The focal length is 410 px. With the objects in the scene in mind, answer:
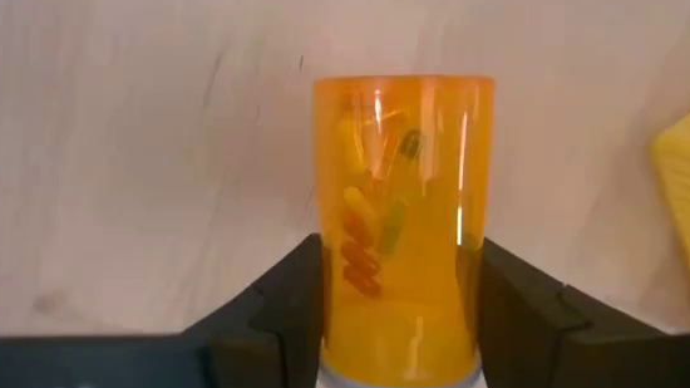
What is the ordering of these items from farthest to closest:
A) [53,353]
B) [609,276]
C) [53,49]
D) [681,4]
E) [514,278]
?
1. [609,276]
2. [681,4]
3. [53,49]
4. [514,278]
5. [53,353]

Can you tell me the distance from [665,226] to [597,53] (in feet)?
0.27

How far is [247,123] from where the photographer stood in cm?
12.4

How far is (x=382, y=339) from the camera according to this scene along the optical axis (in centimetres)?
8.4

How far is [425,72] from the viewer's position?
5.08 inches

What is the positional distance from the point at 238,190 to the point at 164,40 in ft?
0.16

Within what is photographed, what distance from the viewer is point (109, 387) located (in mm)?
35

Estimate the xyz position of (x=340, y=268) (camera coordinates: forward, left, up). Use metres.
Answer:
(0.087, 0.001, -0.016)

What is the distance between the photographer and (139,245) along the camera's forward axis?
0.13 m

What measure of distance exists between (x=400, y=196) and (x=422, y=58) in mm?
64

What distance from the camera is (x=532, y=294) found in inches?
2.68

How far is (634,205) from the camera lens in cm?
16.2

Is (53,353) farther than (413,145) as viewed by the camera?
No

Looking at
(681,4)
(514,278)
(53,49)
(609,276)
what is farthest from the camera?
(609,276)

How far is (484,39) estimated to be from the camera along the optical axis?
130 millimetres

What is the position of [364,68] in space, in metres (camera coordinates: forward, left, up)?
(0.126, -0.006, 0.039)

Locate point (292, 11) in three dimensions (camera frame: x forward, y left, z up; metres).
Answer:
(0.117, 0.015, 0.053)

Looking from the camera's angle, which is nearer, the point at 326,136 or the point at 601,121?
the point at 326,136

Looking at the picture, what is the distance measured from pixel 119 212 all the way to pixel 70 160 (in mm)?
20

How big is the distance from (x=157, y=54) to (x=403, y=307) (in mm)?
95

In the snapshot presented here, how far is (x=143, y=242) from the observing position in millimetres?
129

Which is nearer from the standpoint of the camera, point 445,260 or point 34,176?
point 445,260

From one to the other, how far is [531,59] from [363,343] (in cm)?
10.8
